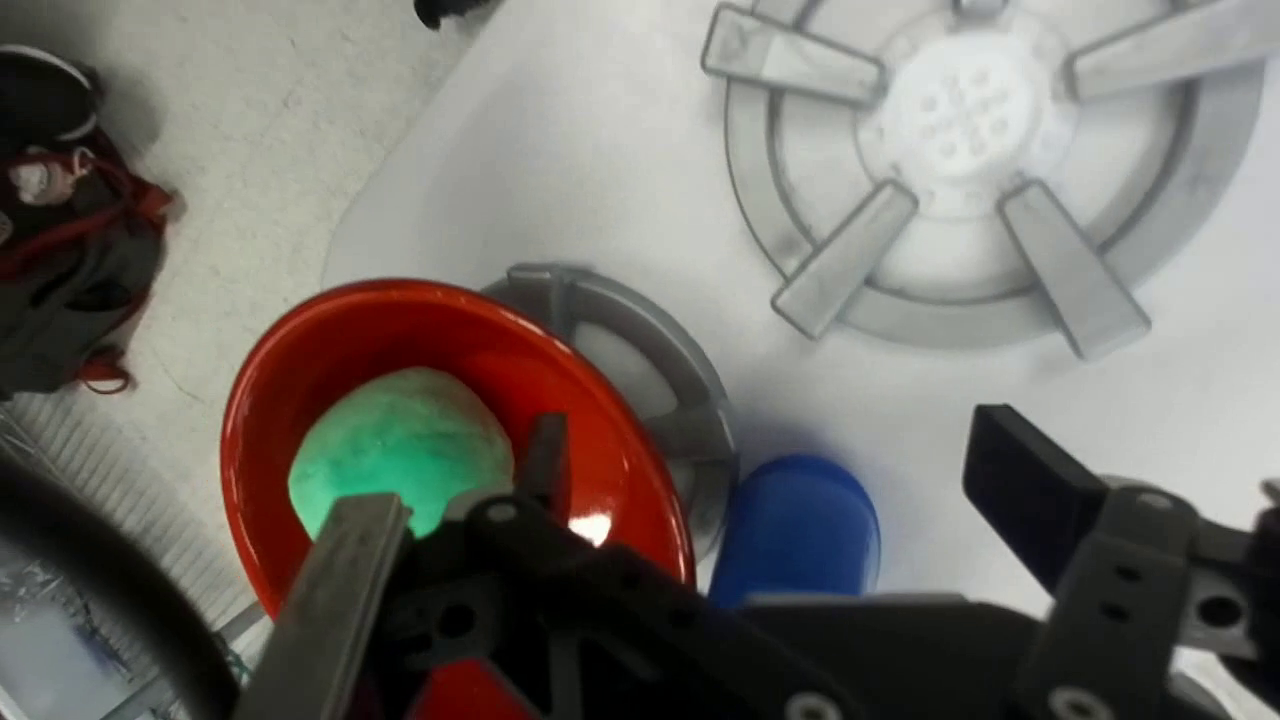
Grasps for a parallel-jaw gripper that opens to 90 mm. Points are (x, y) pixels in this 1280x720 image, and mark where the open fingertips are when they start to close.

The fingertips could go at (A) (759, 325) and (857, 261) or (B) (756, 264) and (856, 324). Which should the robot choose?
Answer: B

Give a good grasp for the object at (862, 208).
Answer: [[793, 209], [897, 292]]

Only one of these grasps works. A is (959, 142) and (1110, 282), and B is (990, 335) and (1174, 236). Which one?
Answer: B

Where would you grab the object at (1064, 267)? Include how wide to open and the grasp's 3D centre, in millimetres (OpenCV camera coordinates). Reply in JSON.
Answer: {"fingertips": [[987, 291], [1142, 220]], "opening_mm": 39, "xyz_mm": [113, -28, 196]}

